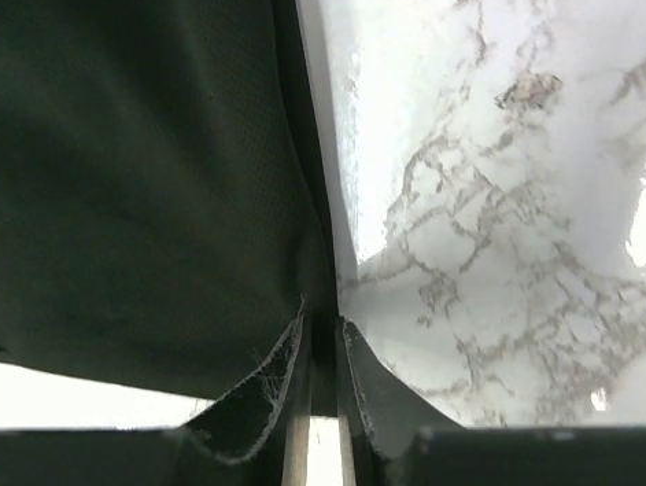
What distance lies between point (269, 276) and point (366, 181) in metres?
0.037

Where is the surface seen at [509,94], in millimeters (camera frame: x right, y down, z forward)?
(42, -34, 121)

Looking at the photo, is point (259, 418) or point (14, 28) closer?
point (259, 418)

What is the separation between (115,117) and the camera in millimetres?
148

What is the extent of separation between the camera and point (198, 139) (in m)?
0.140

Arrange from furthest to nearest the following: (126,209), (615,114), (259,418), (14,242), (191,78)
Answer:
(14,242) → (126,209) → (191,78) → (615,114) → (259,418)

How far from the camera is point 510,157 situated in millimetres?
125

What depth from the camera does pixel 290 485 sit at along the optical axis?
7.2 cm

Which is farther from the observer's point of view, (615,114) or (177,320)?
(177,320)

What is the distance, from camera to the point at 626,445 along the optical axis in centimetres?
3.3

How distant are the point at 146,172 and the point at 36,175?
0.139 feet

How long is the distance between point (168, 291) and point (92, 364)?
0.049 meters

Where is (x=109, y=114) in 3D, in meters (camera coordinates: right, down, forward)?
(-0.059, -0.035, 0.148)

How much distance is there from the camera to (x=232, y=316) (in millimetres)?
157

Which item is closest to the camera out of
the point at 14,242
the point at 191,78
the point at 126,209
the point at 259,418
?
the point at 259,418

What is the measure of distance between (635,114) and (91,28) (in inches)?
5.28

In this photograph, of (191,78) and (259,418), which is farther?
(191,78)

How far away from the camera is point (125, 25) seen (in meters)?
0.139

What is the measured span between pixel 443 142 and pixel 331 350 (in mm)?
64

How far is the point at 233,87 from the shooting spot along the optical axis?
0.133 m

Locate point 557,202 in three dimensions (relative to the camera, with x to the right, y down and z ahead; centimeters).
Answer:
(5.4, -0.9, 12.3)

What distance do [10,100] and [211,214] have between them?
74 mm

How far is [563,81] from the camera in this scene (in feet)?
0.380
